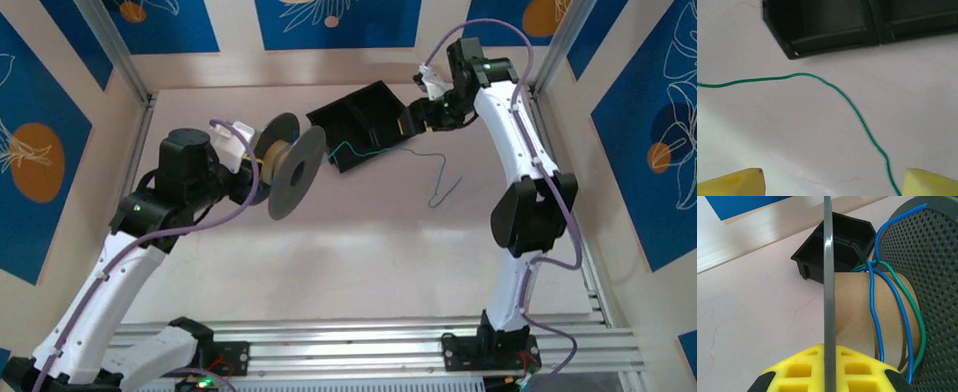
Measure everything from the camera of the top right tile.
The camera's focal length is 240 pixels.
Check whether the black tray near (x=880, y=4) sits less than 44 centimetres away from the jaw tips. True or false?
true
